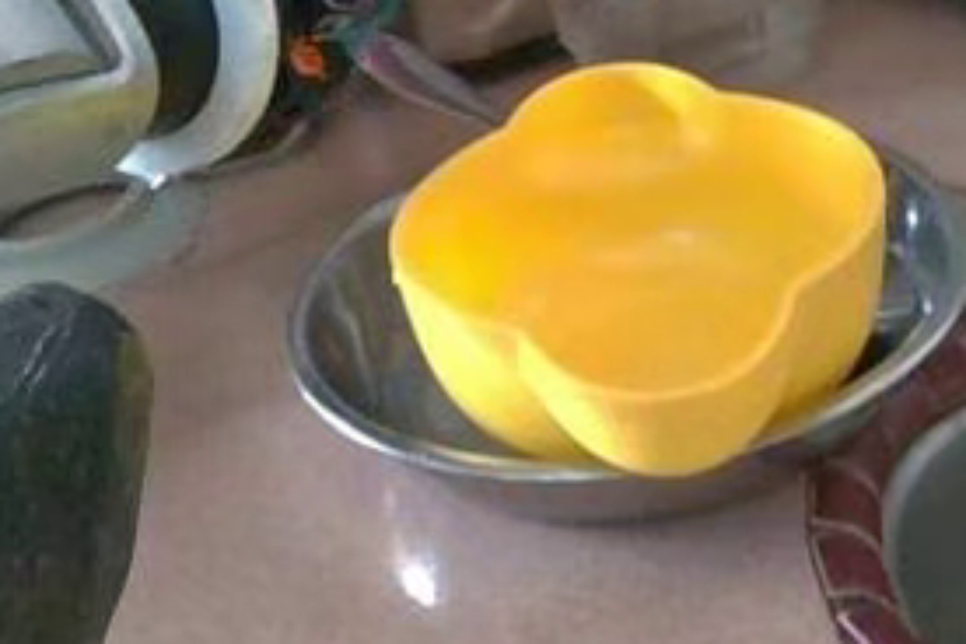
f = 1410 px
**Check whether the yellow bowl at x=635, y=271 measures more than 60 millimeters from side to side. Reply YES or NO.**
YES.

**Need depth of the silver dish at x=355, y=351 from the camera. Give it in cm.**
About 36.0 centimeters.

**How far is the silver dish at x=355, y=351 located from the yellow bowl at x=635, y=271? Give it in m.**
About 0.074 meters.

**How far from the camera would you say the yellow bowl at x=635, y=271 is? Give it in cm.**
About 35.2 centimeters.

